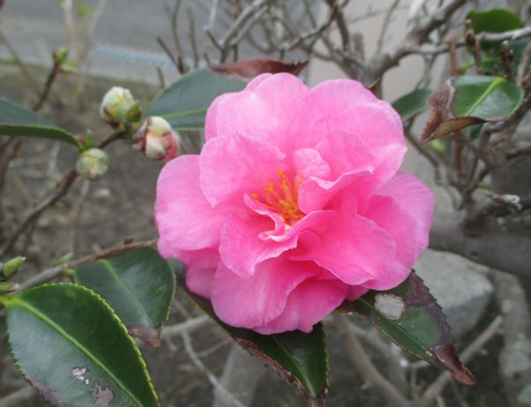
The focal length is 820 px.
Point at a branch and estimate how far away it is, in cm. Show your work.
Location: (81, 261)
Edges: (21, 284), (155, 240)
Apparent size = √((155 − 21)² + (284 − 240)²) = 141 px
True size ≈ 5.1 cm
Depth = focal length × true size / apparent size = 820 × 5.1 / 141 = 29.7 cm
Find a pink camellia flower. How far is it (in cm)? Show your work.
Location: (293, 203)
Edges: (166, 256), (404, 148)
Apparent size = √((404 − 166)² + (256 − 148)²) = 261 px
True size ≈ 7.6 cm
Depth = focal length × true size / apparent size = 820 × 7.6 / 261 = 23.9 cm
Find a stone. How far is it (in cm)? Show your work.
Location: (456, 287)
Edges: (430, 249), (478, 320)
Apparent size = √((478 − 430)² + (320 − 249)²) = 86 px
True size ≈ 7.2 cm
Depth = focal length × true size / apparent size = 820 × 7.2 / 86 = 68.7 cm
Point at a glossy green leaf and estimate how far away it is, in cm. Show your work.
Location: (412, 324)
Edges: (370, 291), (474, 379)
Apparent size = √((474 − 370)² + (379 − 291)²) = 136 px
True size ≈ 4.0 cm
Depth = focal length × true size / apparent size = 820 × 4.0 / 136 = 24.1 cm
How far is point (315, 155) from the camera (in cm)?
24.0
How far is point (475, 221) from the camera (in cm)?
31.9
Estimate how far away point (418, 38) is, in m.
0.366
